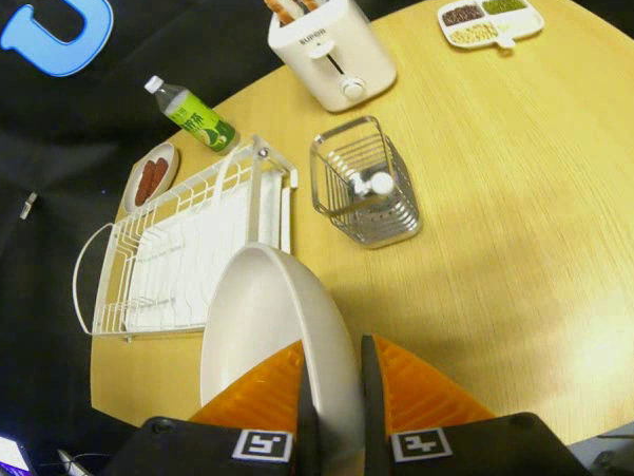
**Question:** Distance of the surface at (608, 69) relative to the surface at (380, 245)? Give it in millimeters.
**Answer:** Approx. 360 mm.

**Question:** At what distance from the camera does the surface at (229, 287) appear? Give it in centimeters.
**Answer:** Approx. 24.5 cm.

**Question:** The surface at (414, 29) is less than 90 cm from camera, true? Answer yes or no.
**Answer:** Yes.

